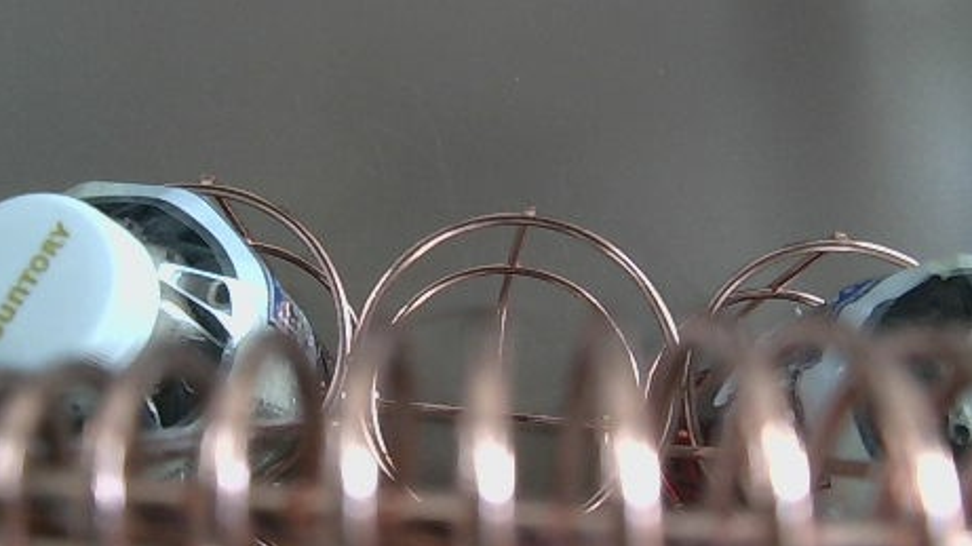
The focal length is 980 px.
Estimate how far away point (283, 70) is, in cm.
40.1
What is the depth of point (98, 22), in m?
0.404
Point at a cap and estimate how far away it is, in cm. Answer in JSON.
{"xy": [43, 287], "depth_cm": 16.0}
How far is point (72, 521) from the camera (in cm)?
13.5
